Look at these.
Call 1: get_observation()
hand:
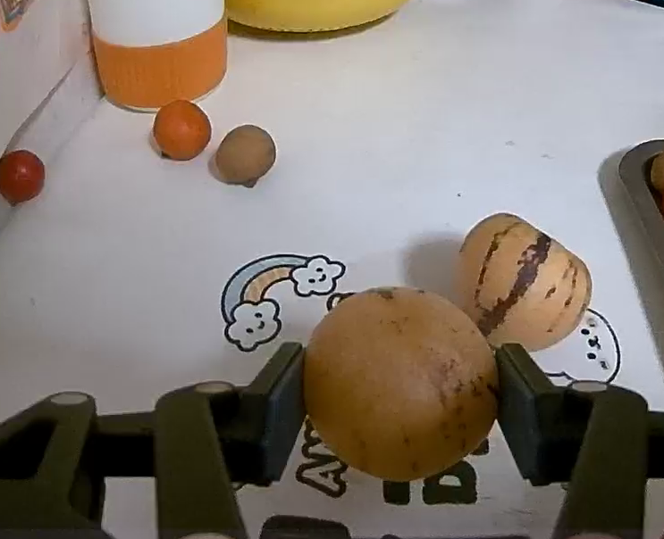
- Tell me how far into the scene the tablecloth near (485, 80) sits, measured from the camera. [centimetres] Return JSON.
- {"value_cm": 38.8}
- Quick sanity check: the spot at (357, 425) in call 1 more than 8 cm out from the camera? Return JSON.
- {"value": true}
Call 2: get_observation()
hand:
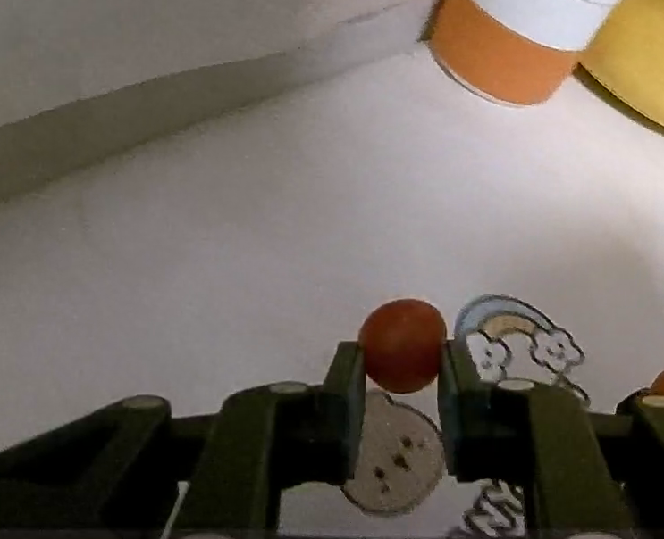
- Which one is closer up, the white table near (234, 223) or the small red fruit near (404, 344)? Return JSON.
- {"value": "small red fruit"}
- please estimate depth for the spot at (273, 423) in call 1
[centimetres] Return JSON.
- {"value_cm": 11.1}
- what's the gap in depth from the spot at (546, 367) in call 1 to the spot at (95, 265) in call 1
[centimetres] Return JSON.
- {"value_cm": 3.9}
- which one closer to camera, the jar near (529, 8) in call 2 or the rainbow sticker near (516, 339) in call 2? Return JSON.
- {"value": "rainbow sticker"}
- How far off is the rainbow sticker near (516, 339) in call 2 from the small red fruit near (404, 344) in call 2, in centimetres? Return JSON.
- {"value_cm": 8.7}
